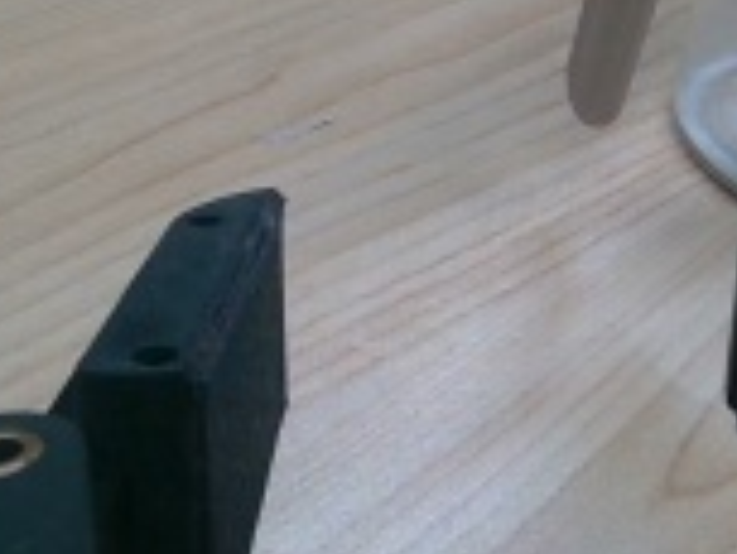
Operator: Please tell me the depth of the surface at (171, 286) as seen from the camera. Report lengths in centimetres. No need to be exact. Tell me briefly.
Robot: Around 8 centimeters.
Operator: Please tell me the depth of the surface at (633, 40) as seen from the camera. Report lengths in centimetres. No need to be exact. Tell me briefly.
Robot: Around 18 centimeters.
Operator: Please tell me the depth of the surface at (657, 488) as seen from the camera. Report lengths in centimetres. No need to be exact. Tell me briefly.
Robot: Around 16 centimeters.
